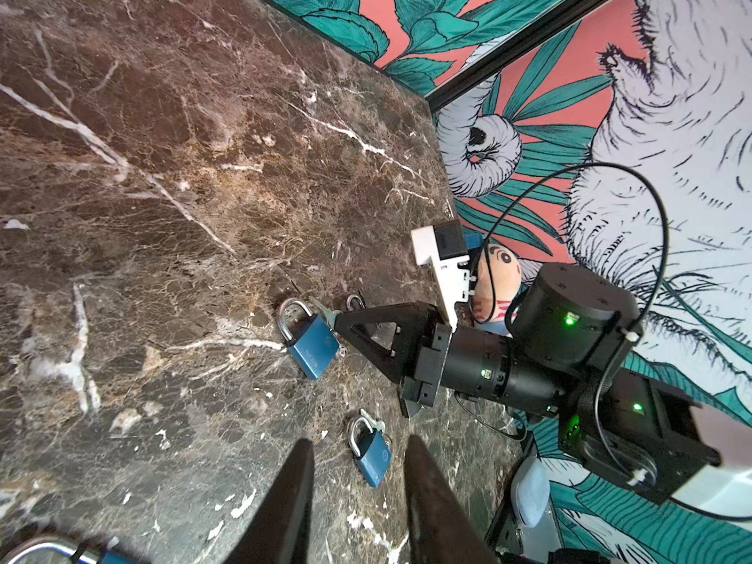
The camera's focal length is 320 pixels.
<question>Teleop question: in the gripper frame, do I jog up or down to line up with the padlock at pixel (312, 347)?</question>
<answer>down</answer>
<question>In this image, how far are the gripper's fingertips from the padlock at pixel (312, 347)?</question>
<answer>~7.9 in</answer>
